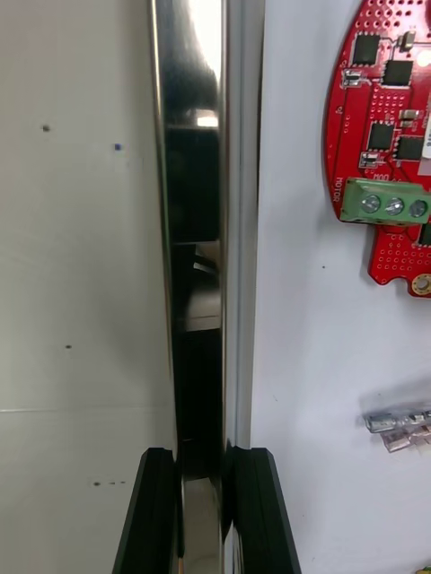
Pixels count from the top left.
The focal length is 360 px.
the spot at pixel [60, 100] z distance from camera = 9.2 centimetres
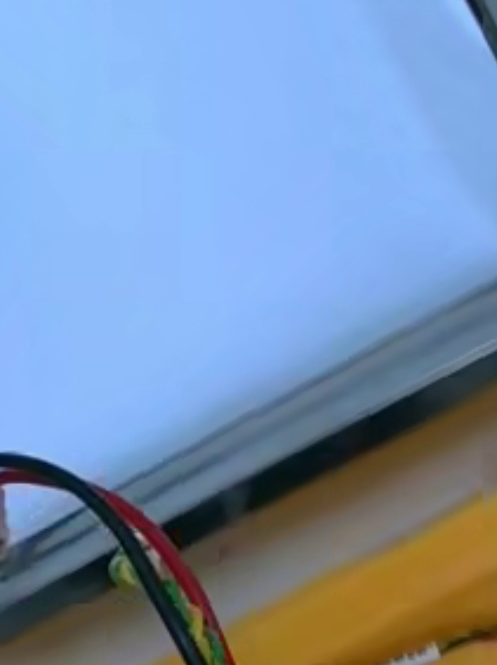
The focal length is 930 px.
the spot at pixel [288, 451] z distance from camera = 25.2 centimetres
